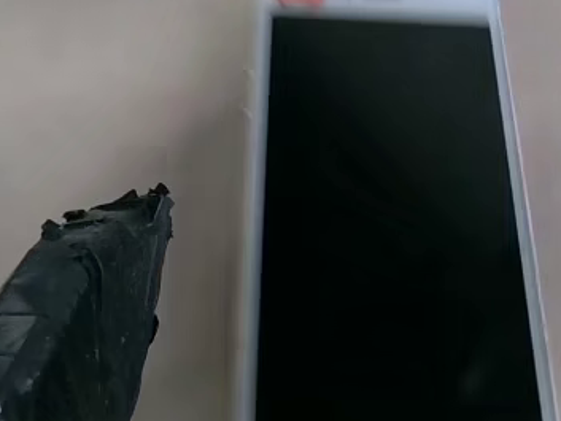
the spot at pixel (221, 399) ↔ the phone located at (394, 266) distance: 3.6 cm.
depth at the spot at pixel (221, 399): 10.0 cm.
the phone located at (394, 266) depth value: 10.7 cm.
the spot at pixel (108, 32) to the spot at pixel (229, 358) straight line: 7.5 cm.
